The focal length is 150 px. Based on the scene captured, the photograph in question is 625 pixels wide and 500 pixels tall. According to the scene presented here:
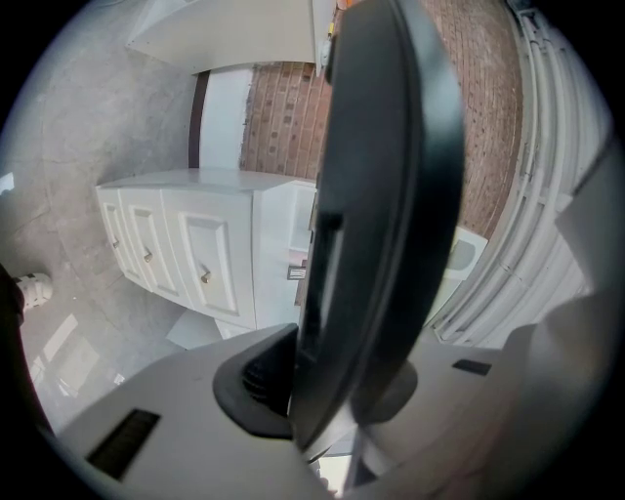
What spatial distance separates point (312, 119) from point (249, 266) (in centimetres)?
78.3

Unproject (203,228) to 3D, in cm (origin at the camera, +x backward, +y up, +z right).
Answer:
(-24.5, 3.9, -20.7)

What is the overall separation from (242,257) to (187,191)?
163mm

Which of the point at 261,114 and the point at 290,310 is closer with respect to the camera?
the point at 261,114

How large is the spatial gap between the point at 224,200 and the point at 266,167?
0.652m

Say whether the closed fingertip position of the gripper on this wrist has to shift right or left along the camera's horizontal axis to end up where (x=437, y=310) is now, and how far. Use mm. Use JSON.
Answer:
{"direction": "right", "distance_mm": 908}

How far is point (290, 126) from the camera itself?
2.082 ft

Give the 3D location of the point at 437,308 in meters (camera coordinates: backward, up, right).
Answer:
(-0.836, -0.435, 0.917)

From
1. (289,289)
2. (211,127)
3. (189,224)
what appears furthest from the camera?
(289,289)

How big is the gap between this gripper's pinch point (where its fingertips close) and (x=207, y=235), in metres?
0.266

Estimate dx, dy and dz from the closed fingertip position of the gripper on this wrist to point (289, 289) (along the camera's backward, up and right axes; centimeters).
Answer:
(-92.9, -24.6, -16.8)

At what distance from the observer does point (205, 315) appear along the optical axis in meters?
0.891

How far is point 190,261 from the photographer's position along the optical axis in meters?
0.285

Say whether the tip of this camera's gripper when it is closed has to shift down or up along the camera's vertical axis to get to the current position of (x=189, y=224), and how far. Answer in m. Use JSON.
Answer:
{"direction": "up", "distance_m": 0.102}

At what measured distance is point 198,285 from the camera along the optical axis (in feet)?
1.047

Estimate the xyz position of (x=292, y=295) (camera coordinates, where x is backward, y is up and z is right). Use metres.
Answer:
(-1.070, -0.353, -0.144)

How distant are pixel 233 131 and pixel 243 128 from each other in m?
0.058

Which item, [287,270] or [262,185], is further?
[287,270]

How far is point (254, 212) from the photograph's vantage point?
231 millimetres

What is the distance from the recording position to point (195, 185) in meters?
0.219

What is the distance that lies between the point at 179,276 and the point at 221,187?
0.936 ft

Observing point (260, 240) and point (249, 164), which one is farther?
point (249, 164)

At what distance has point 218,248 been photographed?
26.5 cm

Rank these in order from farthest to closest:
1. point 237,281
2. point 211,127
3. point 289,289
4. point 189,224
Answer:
point 289,289
point 211,127
point 237,281
point 189,224

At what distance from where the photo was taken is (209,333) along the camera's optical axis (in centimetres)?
78.9

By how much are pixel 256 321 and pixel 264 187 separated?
34.3 centimetres

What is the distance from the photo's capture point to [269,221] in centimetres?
28.8
